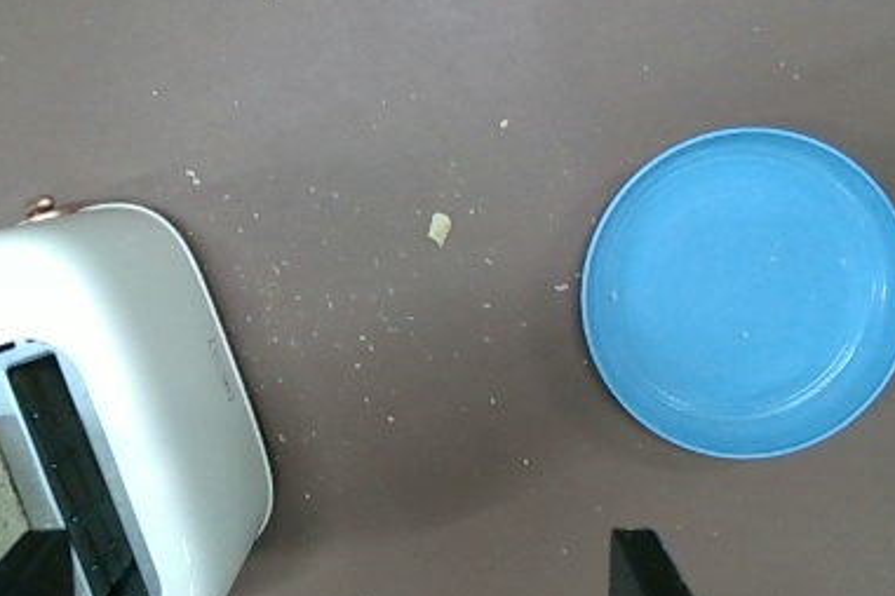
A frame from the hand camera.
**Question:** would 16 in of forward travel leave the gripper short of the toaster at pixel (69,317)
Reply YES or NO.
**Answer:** NO

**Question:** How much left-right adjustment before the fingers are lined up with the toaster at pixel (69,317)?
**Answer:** Left: 140 mm

